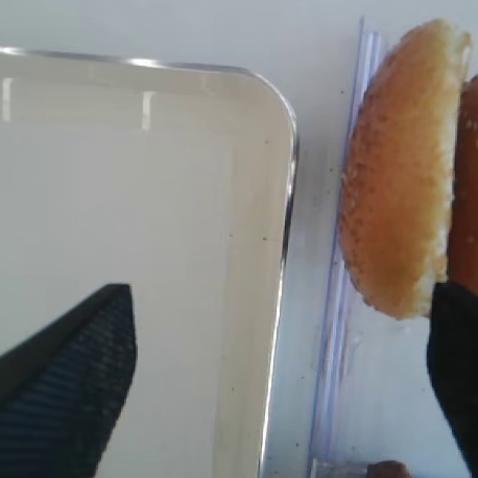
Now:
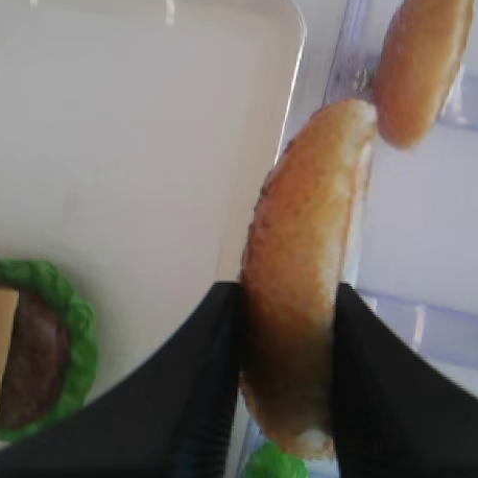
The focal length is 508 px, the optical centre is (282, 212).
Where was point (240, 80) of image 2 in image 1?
[218, 195]
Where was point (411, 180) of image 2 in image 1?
hidden
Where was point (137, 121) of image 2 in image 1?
[81, 266]
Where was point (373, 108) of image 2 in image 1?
moved
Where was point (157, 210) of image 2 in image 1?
hidden
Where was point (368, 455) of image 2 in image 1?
on the gripper
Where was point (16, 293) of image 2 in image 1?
out of view
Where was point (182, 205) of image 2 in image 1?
[159, 372]
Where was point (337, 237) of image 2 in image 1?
moved
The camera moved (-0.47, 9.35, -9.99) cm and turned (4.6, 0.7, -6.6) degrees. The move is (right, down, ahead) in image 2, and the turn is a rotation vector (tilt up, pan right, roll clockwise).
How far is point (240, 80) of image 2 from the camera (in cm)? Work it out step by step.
Match in image 1: (218, 195)
Lens distortion: small
Corrected for the turn = (218, 195) rotated by (-4.6, -0.7, 6.6) degrees = (212, 228)
Disparity in y = 228 - 80 = 148 px
Pixels from centre = 228 - 212 = 16 px
Depth = (focal length * move down - pixels from centre * move ahead) / disparity = (508 * 9.35 - 16 * (-9.99)) / 148 = (4749.8 - (-159.84)) / 148 = 4909.64 / 148 = 33.2 cm
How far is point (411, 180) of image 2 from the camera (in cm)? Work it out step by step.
Match in image 1: hidden, so can't triangulate
Depth ~ 32.4 cm
